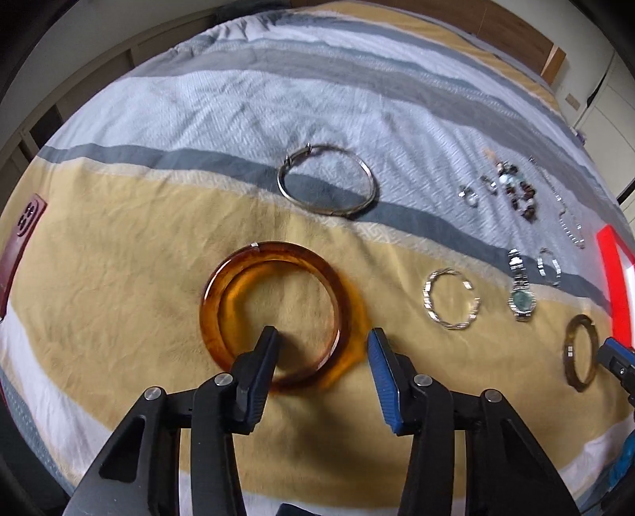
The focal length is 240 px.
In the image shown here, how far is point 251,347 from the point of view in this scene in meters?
0.11

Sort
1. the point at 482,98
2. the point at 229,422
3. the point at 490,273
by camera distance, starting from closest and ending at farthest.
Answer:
the point at 229,422
the point at 490,273
the point at 482,98

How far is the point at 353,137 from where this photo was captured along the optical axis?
0.618 feet

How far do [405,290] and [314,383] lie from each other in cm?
7.2

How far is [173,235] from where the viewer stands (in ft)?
0.42

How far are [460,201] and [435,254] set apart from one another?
0.213ft

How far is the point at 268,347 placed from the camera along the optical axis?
0.09 meters

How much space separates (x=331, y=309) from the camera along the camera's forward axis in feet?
0.41

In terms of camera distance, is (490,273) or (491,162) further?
(491,162)

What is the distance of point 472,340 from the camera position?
4.89 inches

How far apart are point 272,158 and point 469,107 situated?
0.34 meters

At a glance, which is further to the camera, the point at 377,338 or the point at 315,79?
the point at 315,79

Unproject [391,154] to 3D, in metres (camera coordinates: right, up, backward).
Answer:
(0.058, 0.098, -0.184)

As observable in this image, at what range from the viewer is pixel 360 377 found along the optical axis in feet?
0.37

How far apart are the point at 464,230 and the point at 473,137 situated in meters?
0.16

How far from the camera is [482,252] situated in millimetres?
154

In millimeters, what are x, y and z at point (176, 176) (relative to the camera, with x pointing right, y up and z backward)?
(-105, 68, -144)

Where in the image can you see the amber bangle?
[278,314]
